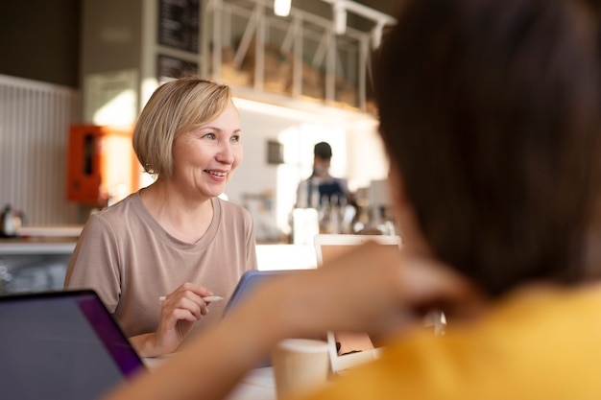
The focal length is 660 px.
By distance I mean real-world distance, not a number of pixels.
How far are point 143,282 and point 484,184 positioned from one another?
1488 millimetres

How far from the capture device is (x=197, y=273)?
72.9 inches

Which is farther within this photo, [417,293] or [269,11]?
[269,11]

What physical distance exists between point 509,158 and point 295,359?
0.75 metres

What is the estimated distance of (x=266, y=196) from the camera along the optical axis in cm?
761

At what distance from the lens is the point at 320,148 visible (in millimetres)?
5730

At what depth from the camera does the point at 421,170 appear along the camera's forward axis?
16.4 inches

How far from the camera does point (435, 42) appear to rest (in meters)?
0.41

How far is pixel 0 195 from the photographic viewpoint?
6438 millimetres

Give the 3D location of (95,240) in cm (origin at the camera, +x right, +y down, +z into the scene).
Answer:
(-53, 10, 170)

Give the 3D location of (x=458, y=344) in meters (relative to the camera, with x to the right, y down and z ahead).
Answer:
(0.09, 0.08, 0.37)

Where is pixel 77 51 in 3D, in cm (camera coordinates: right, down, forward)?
(-232, -155, 682)

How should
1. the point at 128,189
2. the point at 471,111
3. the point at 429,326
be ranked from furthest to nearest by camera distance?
the point at 128,189, the point at 429,326, the point at 471,111

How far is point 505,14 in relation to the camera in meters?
0.40

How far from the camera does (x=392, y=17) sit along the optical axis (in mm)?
441

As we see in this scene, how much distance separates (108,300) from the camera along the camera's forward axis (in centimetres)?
169

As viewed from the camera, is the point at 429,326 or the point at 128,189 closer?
the point at 429,326

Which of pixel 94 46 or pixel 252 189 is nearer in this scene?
pixel 94 46

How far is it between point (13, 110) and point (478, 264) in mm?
6783

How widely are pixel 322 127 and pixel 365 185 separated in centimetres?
98

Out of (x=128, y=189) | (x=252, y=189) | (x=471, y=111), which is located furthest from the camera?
(x=252, y=189)

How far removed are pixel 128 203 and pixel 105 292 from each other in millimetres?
266

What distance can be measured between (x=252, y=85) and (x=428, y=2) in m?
6.84
